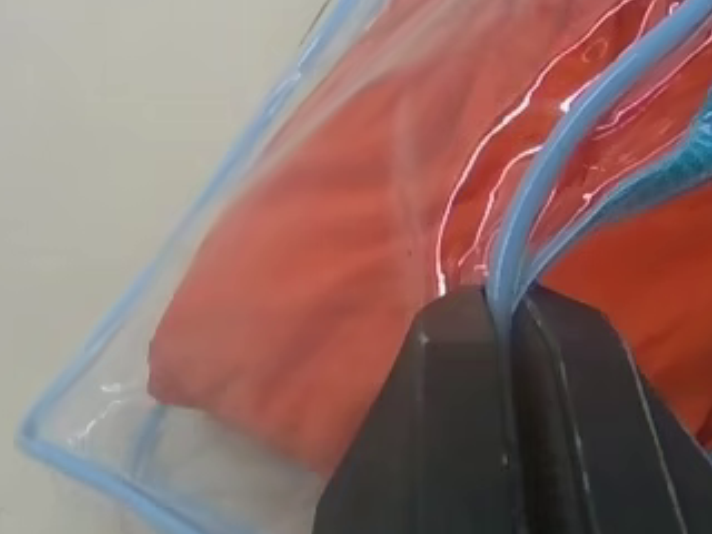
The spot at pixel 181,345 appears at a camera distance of 0.19 m.
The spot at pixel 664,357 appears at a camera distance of 0.12 m.
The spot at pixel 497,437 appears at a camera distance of 0.07 m.
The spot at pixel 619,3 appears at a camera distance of 0.13 m.
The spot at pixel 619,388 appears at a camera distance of 0.07 m.
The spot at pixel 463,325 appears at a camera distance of 0.08 m.
